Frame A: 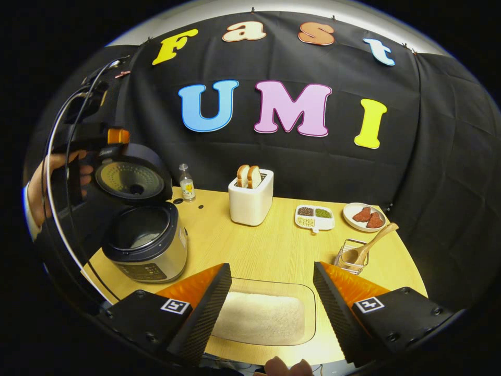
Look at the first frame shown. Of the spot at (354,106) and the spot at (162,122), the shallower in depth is the spot at (354,106).
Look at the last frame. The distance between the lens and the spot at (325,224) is 57.1 cm.
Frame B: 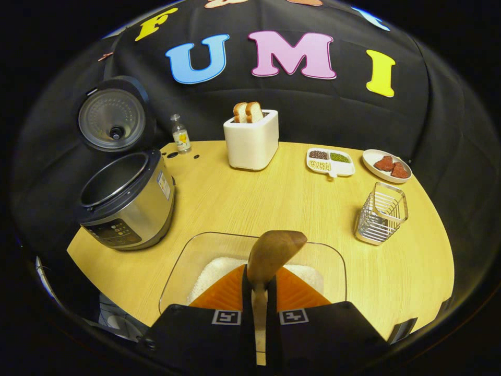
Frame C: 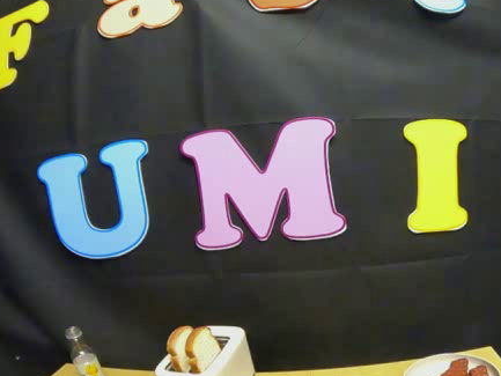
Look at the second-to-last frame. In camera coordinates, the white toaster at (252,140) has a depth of 43.3 cm.
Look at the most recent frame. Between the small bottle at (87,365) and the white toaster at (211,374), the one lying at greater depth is the small bottle.
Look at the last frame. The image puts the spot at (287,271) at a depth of 86.5 cm.
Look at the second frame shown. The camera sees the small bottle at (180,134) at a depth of 59.6 cm.
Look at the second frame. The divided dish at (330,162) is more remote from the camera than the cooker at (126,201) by 27.6 cm.
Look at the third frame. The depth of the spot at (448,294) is 83.4 cm.
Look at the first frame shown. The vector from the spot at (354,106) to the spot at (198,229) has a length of 95.4 cm.
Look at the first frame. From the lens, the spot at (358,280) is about 8.5 cm away.
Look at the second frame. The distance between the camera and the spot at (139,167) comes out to 27.5 cm.
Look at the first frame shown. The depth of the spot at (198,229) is 58.2 cm.
